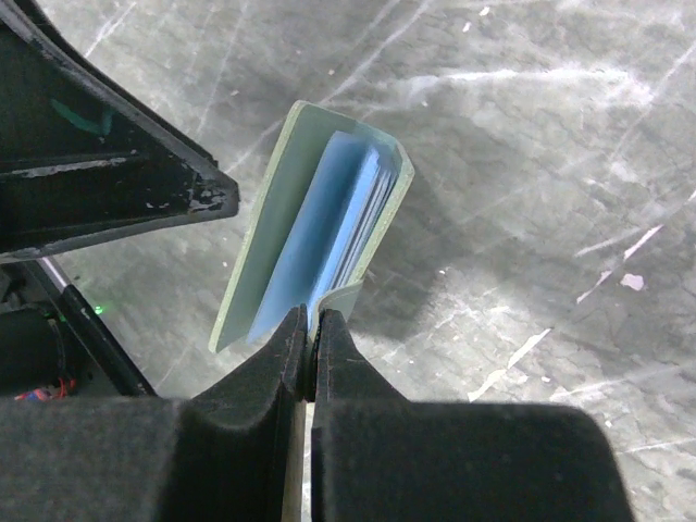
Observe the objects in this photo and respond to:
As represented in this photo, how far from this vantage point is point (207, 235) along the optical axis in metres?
0.286

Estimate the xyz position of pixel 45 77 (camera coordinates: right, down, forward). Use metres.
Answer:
(-0.085, -0.051, 0.128)

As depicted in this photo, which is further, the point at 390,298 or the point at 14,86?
the point at 390,298

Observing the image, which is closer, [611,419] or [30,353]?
[611,419]

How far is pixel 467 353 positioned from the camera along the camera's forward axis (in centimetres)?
22.1

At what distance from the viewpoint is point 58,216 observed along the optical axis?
0.467 ft

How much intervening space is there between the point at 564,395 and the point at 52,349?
34.0 cm

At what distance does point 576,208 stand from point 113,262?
0.295 metres

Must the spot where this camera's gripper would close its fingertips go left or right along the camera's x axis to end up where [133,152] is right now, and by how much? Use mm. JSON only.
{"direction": "left", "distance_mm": 58}

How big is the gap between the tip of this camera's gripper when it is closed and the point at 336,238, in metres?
0.033

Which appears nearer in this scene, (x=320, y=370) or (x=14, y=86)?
(x=320, y=370)

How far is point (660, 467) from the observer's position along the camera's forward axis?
0.191 metres

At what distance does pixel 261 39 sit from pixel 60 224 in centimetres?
15.7

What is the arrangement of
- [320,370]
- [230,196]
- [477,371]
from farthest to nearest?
[477,371], [230,196], [320,370]

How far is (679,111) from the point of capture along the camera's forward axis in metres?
0.173

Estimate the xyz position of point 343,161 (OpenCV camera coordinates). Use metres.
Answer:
(-0.002, -0.035, 0.166)

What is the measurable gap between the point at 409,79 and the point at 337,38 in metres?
0.044

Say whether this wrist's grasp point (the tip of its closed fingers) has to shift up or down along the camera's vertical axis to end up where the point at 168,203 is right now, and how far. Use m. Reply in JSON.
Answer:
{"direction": "up", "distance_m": 0.037}

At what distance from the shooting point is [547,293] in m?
0.202

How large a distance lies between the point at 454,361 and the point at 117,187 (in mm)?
162

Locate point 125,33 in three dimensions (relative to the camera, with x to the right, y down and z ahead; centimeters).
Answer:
(-14.3, -14.6, 29.5)

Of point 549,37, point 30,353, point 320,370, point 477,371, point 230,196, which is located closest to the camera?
point 320,370

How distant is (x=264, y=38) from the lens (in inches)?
9.79

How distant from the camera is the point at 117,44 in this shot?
11.81 inches

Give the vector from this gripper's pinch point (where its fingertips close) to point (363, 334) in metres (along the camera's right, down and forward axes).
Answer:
(0.018, 0.020, 0.095)

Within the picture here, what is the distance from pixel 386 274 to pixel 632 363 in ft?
0.360

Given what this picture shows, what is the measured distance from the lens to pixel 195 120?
0.278 m
